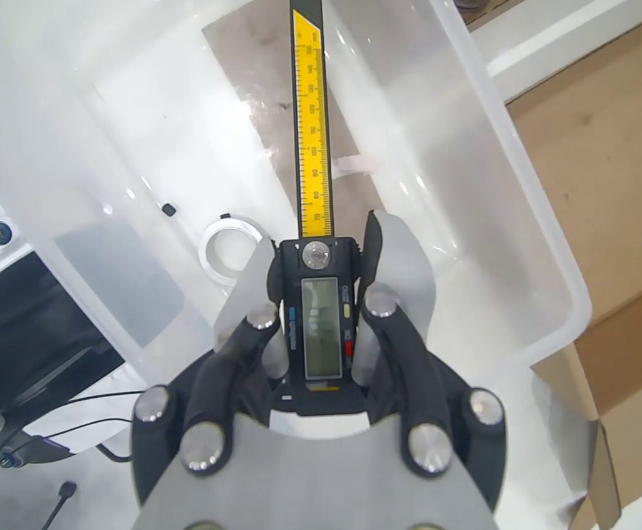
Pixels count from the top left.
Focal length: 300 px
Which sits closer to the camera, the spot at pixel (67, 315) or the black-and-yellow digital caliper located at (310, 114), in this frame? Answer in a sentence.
Depth-wise, of the spot at pixel (67, 315) and the black-and-yellow digital caliper located at (310, 114), the nearer is the black-and-yellow digital caliper located at (310, 114).

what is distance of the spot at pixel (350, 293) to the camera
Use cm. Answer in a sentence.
From where the picture was taken, the spot at pixel (350, 293) is about 11.5 centimetres away.

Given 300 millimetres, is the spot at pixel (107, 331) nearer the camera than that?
Yes.

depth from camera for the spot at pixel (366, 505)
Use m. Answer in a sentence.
The distance between the lens and the spot at pixel (366, 505) is 0.053 metres.

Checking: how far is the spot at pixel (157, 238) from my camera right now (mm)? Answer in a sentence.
Seen from the camera, the spot at pixel (157, 238) lies at a depth of 217 millimetres.

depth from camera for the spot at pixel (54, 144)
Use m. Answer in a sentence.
The range from the camera to the spot at pixel (54, 144) is 0.165 metres.

